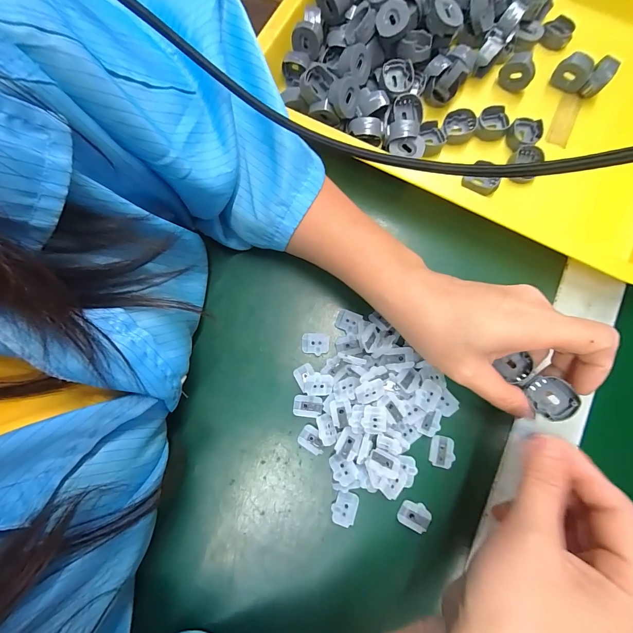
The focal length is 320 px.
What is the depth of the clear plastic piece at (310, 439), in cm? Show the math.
Opposite edges: (298, 436), (323, 452)
Physical size ≈ 2.2 cm
Size in pixels = √((323 - 298)² + (452 - 436)²) = 30 px
Distance = focal length · physical size / size in pixels = 320 · 2.2 / 30 = 23.5 cm
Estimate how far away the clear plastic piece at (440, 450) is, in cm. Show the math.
Opposite edges: (442, 435), (442, 468)
Physical size ≈ 2.4 cm
Size in pixels = 468 - 435 = 33 px
Distance = focal length · physical size / size in pixels = 320 · 2.4 / 33 = 23.3 cm
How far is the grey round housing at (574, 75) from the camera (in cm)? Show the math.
Opposite edges: (585, 54), (560, 90)
Physical size ≈ 3.9 cm
Size in pixels = √((585 - 560)² + (90 - 54)²) = 44 px
Distance = focal length · physical size / size in pixels = 320 · 3.9 / 44 = 28.4 cm
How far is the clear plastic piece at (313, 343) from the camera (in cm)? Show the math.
Opposite edges: (301, 344), (329, 344)
Physical size ≈ 2.2 cm
Size in pixels = 329 - 301 = 28 px
Distance = focal length · physical size / size in pixels = 320 · 2.2 / 28 = 25.1 cm
